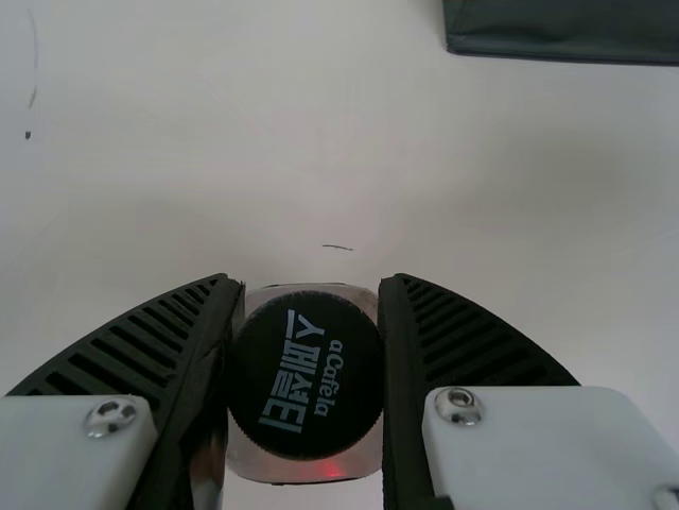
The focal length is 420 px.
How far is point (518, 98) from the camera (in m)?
0.39
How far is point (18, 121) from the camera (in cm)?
32.1
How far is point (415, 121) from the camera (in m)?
0.36
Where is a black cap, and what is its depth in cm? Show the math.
Position in the image: (308, 355)
Opposite edges: (306, 291), (306, 459)
Apparent span = 459 - 291 = 168 px
Real span ≈ 3.9 cm
Depth = focal length · real span / apparent span = 420 · 3.9 / 168 = 9.8 cm
